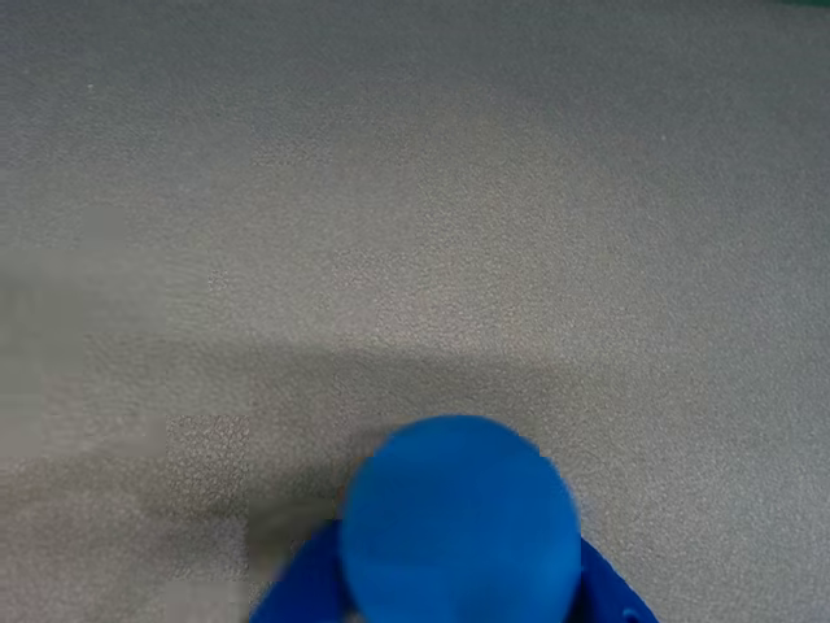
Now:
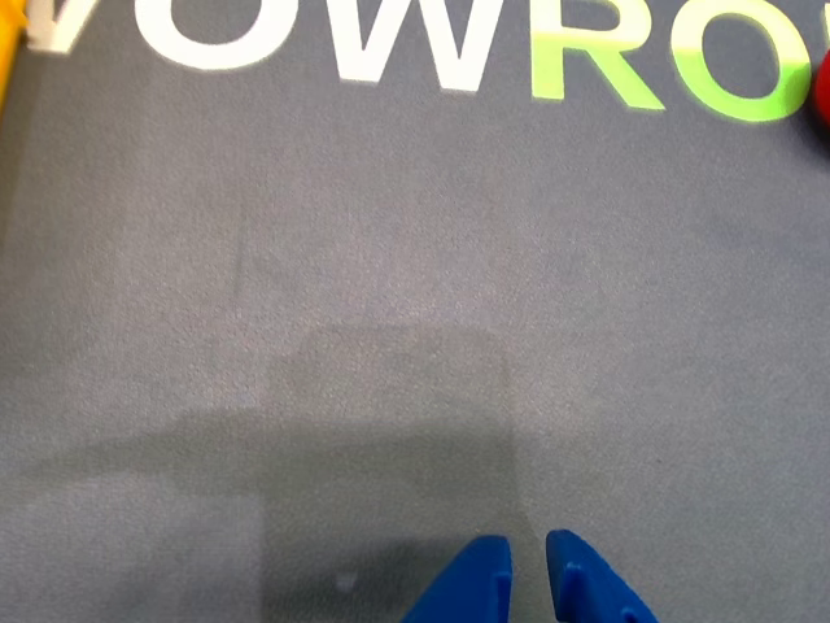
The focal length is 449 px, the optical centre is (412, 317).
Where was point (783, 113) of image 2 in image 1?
out of view
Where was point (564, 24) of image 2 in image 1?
out of view
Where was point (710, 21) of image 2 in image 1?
out of view
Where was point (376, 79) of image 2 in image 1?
out of view
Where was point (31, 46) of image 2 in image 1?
out of view
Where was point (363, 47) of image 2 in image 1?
out of view
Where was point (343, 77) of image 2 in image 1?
out of view
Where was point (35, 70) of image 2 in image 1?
out of view
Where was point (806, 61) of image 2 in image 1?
out of view
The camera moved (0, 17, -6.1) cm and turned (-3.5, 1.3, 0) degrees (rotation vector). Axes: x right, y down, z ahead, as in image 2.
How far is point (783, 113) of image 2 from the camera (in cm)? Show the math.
Same point in image 1: out of view, so can't triangulate
Depth ≈ 12.3 cm
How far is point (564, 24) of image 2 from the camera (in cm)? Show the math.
Same point in image 1: out of view, so can't triangulate
Depth ≈ 12.4 cm
